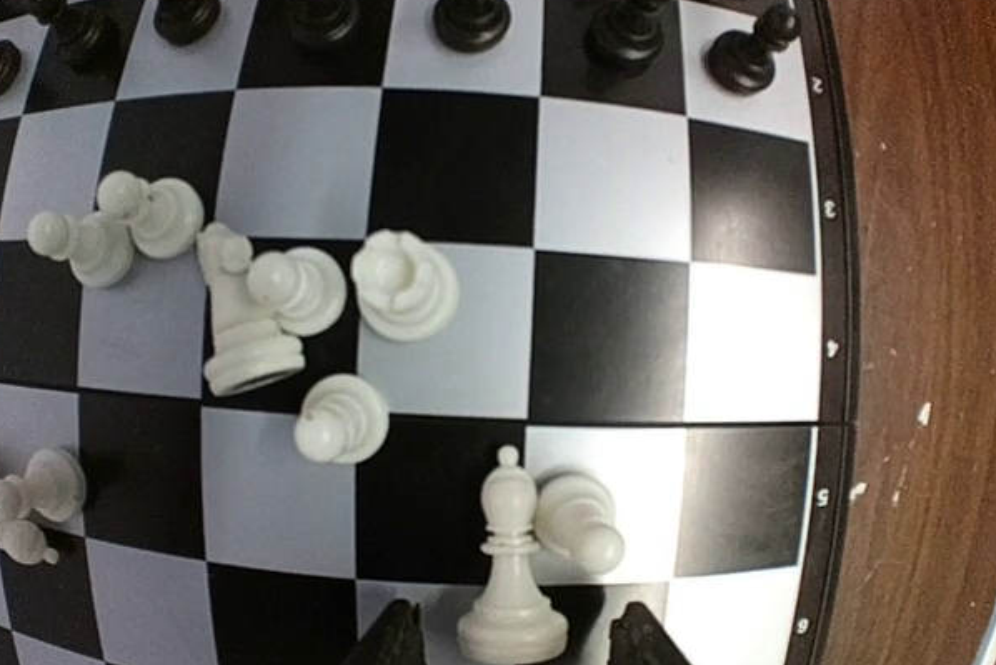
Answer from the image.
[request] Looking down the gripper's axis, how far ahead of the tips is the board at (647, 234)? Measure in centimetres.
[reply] Still 4.3 centimetres.
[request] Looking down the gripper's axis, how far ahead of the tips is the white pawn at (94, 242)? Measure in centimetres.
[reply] Still 2.2 centimetres.
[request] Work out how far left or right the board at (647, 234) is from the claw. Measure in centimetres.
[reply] 2.5 centimetres to the right or so.
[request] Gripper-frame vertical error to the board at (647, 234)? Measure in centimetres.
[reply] The up/down move of the end effector in its own frame that lines it up with the board at (647, 234) is 6.1 centimetres up.
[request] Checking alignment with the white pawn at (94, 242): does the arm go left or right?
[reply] Confirmed: left.
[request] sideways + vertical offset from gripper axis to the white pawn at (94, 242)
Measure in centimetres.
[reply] You'd move 8.2 centimetres to the left and 6.8 centimetres up.
